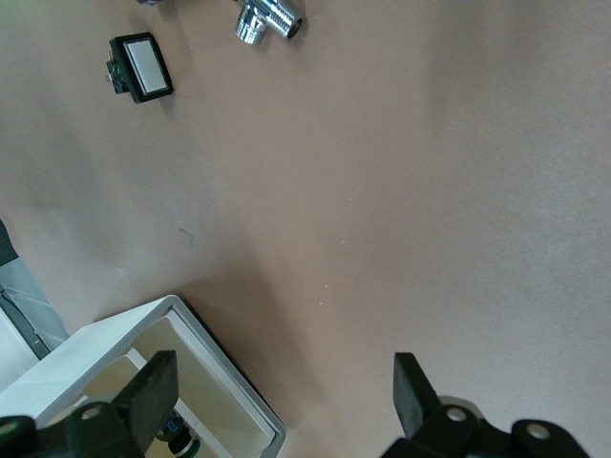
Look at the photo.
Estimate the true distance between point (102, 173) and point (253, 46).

278mm

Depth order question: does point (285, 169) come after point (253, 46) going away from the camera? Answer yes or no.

yes

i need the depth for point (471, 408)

104mm

